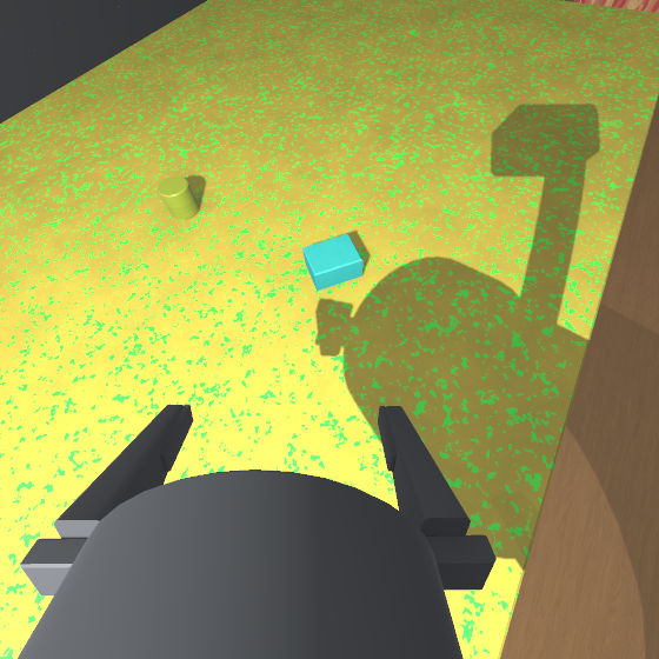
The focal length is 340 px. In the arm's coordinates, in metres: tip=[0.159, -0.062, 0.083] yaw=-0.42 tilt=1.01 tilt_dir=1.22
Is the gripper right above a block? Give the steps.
Block: at (333, 261)
Where the gripper would land if lowered straight down: (319, 465)
Gap right in the picture ≈ 0.013 m
Gap up in the picture ≈ 0.159 m
Picture right, in the arm's axes = (cos(yaw), sin(yaw)) = (cos(-0.42), sin(-0.42)) = (0.913, -0.408)
Picture up, in the arm's axes = (-sin(yaw), cos(yaw)) = (0.408, 0.913)
Move = gap right · picture right + gap up · picture up = 0.013 · (0.913, -0.408) + 0.159 · (0.408, 0.913) = (0.077, 0.140) m
Target = tip + move = (0.159, -0.062) + (0.077, 0.140) = (0.236, 0.078) m
Distance to move = √(0.077² + 0.140²) = 0.160 m
Lined up (within 0.02 m)? 0.160 ≥ 0.02, so no
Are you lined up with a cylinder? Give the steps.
Cylinder: at (179, 197)
Where the gripper would land if lowered straight down: (319, 465)
Gap right in the picture ≈ -0.140 m
Gap up in the picture ≈ 0.249 m
Picture right, in the arm's axes = (cos(yaw), sin(yaw)) = (cos(-0.42), sin(-0.42)) = (0.913, -0.408)
Picture up, in the arm's axes = (-sin(yaw), cos(yaw)) = (0.408, 0.913)
Move = gap right · picture right + gap up · picture up = -0.140 · (0.913, -0.408) + 0.249 · (0.408, 0.913) = (-0.026, 0.284) m
Target = tip + move = (0.159, -0.062) + (-0.026, 0.284) = (0.133, 0.222) m
Distance to move = √((-0.026)² + 0.284²) = 0.285 m
Lined up (within 0.02 m)? 0.285 ≥ 0.02, so no
